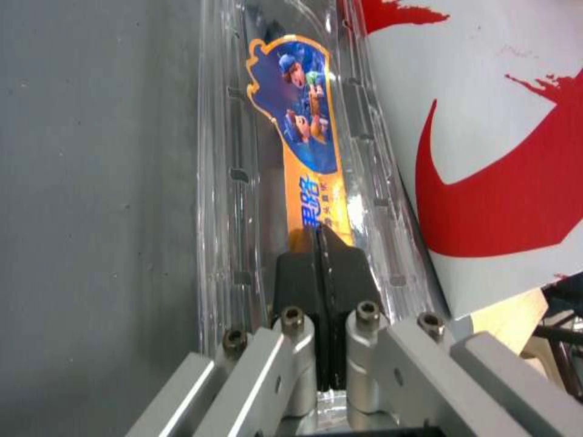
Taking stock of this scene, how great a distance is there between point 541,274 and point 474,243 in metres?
0.042

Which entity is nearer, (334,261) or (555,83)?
(334,261)

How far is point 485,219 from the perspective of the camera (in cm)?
21.7

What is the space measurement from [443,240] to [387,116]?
103mm

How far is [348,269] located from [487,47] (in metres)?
0.184

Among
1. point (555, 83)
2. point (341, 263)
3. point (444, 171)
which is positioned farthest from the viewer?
point (444, 171)

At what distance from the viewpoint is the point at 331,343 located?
0.341ft

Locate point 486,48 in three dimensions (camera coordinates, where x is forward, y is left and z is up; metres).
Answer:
(0.209, -0.139, 0.093)

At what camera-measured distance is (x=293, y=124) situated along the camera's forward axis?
0.564 feet

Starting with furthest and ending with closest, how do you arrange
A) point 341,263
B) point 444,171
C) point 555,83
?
1. point 444,171
2. point 555,83
3. point 341,263

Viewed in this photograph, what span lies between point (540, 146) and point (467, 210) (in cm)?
5.4

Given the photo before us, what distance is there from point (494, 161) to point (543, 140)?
0.093 feet

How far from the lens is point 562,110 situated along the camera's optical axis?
0.181 meters

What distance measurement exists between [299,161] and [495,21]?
164 mm

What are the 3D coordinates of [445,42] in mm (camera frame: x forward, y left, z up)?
(232, -122, 107)

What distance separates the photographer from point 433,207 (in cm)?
25.1

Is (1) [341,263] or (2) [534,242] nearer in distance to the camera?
(1) [341,263]

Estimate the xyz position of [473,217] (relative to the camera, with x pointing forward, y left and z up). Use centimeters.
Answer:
(22.3, -13.9, 0.2)

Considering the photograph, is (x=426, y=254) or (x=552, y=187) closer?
(x=552, y=187)

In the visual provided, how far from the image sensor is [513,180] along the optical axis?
203 mm

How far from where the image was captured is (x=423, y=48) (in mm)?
248

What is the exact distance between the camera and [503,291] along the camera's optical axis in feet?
0.692

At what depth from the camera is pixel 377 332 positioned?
0.094 m
